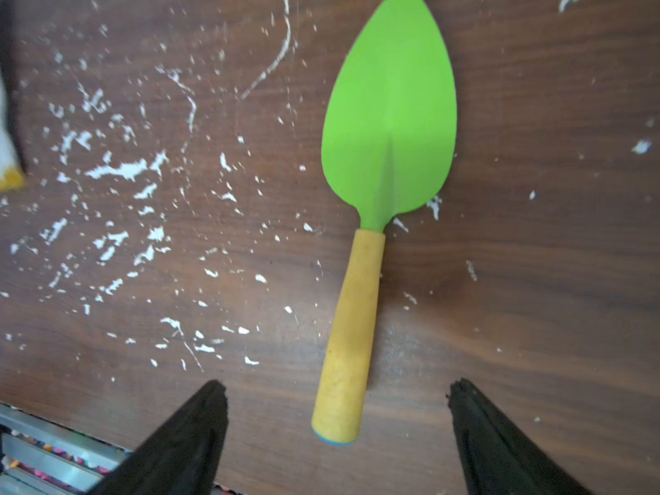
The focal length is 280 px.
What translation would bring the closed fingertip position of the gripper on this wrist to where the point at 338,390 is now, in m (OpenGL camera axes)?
(0.003, -0.016, -0.040)

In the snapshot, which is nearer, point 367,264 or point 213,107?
point 367,264

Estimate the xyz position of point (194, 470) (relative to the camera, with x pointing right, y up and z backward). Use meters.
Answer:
(-0.040, -0.062, -0.084)

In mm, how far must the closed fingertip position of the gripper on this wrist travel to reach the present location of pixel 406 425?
96

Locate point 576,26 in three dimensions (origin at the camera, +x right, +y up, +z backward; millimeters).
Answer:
(118, 99, -130)

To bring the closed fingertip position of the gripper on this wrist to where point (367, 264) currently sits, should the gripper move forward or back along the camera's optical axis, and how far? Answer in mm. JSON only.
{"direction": "forward", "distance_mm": 51}

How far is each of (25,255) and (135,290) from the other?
5.31 inches

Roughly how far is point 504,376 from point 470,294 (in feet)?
0.14

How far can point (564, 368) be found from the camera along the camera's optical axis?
0.14 meters

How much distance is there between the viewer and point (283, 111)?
0.576 feet

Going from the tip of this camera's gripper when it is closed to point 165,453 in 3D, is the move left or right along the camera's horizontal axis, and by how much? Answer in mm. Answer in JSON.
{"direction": "left", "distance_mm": 42}

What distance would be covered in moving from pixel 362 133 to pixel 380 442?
0.568 feet

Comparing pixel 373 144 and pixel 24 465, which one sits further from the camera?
pixel 24 465

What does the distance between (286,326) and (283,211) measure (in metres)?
0.07

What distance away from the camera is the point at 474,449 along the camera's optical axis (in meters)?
0.09

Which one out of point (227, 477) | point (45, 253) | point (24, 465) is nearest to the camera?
point (227, 477)

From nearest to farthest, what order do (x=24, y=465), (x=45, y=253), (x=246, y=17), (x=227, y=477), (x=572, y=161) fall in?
(x=572, y=161), (x=246, y=17), (x=227, y=477), (x=45, y=253), (x=24, y=465)

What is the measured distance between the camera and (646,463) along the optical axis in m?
0.13

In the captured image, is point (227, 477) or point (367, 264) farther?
point (227, 477)

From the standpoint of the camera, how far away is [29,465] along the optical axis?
0.911 ft

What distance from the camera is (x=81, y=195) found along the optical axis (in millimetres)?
233

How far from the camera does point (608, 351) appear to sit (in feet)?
0.44

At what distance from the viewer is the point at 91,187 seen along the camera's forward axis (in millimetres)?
228

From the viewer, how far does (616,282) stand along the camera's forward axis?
5.18 inches

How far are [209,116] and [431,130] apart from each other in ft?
0.48

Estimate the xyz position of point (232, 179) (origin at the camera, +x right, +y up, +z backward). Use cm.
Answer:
(-6.6, 4.4, -18.9)

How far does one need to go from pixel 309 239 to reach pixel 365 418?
0.360 ft
